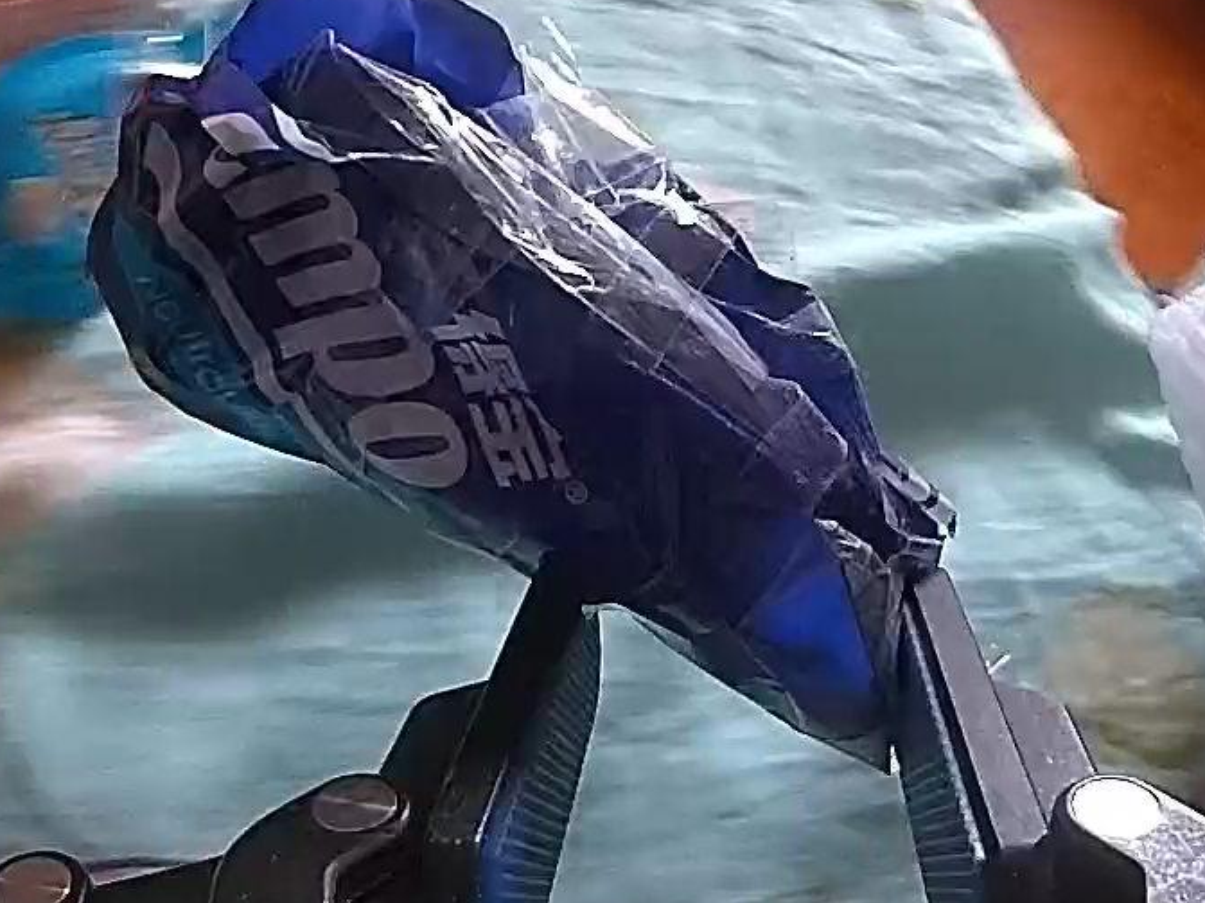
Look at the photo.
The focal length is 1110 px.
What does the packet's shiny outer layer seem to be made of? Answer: Thin clear plastic
Planning a pinch grasp: is the crumpled blue plastic wrapper at (x=498, y=309) narrower than the 0.023 metres finger gap? Answer: nope
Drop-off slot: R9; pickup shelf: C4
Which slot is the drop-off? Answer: The drop-off slot is R9.
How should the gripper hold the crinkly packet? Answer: Grip it gently but firmly so the thin wrapping doesn't tear or slip.
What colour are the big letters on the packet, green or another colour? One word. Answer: Grey
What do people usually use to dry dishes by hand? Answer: A tea towel
